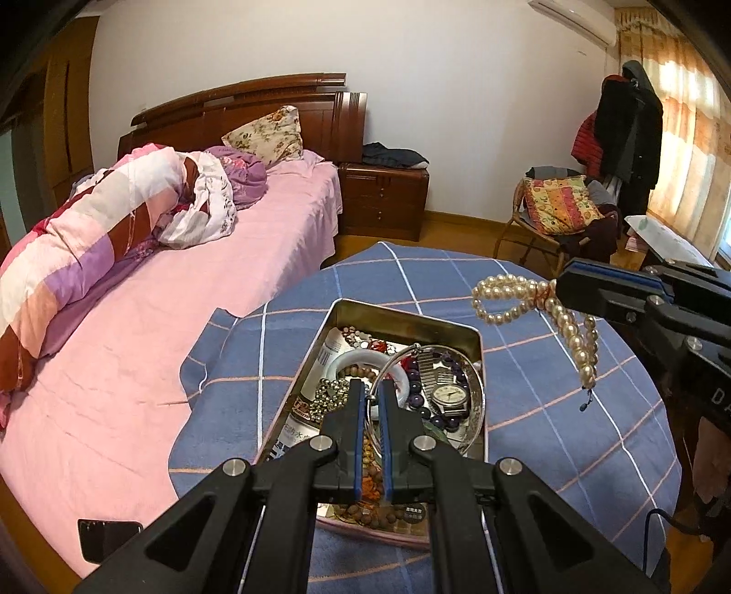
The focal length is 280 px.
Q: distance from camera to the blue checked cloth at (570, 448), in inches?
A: about 8.0 in
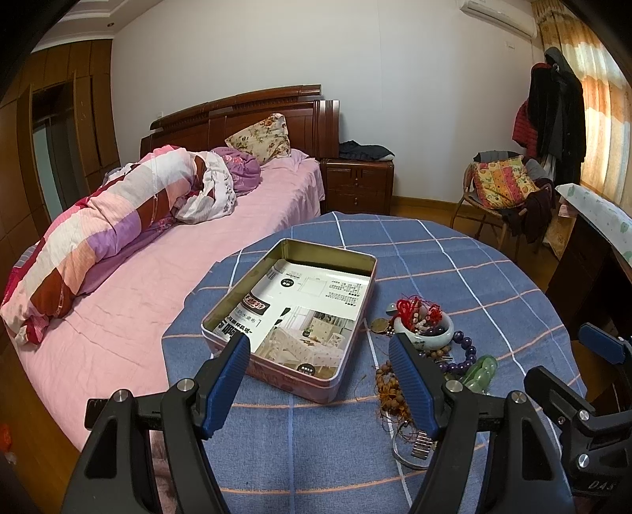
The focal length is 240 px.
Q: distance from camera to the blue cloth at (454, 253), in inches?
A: about 15.5 in
